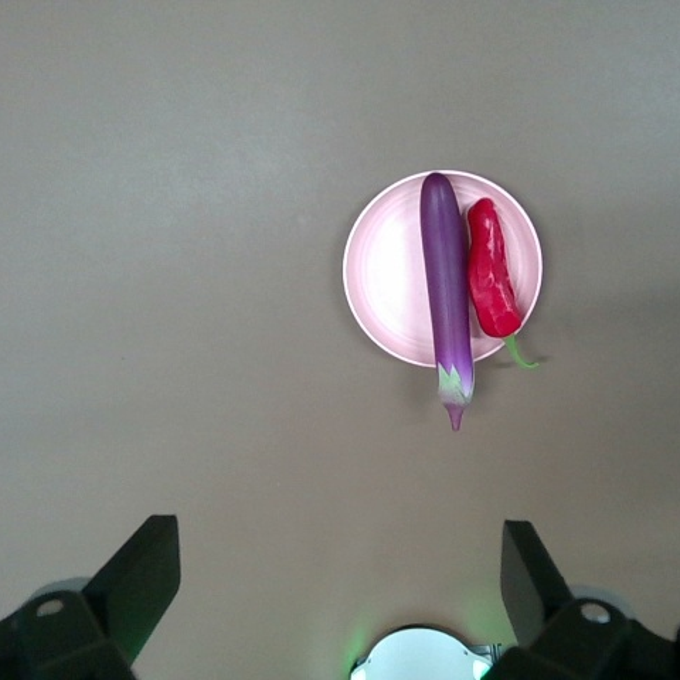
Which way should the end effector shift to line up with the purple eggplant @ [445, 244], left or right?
Right.
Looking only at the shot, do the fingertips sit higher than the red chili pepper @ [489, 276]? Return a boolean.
False.
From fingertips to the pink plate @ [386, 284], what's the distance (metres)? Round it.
Roughly 0.43 metres.
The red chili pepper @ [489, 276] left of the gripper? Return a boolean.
False
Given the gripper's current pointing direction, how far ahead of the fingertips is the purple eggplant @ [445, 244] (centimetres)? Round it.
Roughly 36 centimetres.
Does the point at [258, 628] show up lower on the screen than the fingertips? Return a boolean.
True.
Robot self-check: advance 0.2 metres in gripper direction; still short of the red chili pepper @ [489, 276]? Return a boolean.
True
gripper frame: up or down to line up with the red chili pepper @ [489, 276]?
Up.
